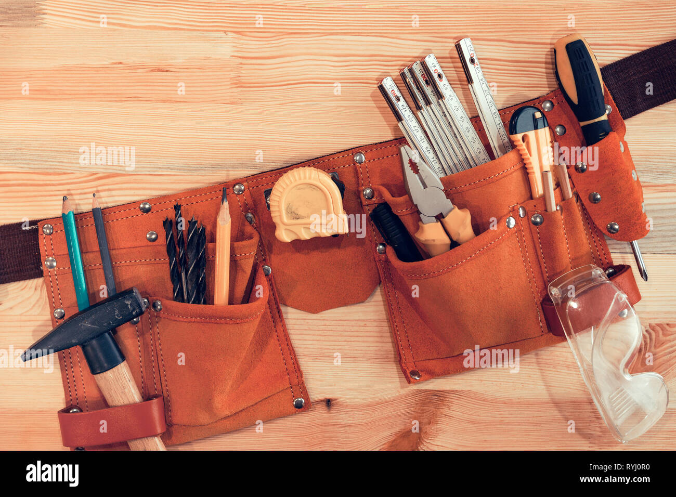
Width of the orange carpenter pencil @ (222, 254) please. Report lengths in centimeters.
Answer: 1.1 centimeters
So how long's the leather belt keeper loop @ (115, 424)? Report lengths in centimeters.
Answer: 9.1 centimeters
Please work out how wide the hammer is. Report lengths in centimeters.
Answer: 11.0 centimeters
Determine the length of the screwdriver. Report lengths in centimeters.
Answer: 22.4 centimeters
